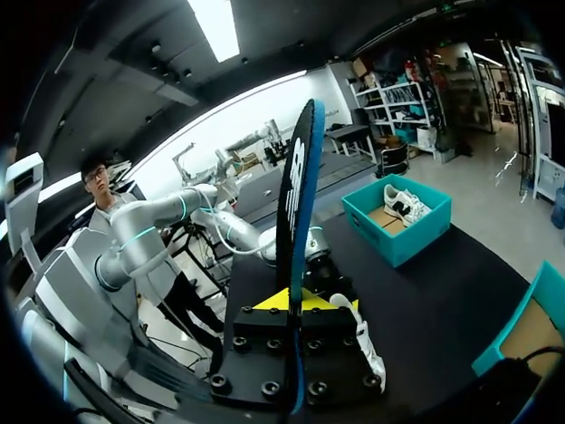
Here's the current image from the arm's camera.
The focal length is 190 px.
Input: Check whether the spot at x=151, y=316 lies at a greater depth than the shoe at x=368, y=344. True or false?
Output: true
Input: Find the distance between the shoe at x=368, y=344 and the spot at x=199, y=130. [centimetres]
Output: Looks like 512.6 centimetres.
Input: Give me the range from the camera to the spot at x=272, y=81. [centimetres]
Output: Looks like 389.2 centimetres.
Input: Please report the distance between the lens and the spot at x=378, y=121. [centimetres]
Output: About 383.6 centimetres from the camera.
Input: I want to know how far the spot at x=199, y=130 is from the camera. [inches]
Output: Its depth is about 166.3 inches.
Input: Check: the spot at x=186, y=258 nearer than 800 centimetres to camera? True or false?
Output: true
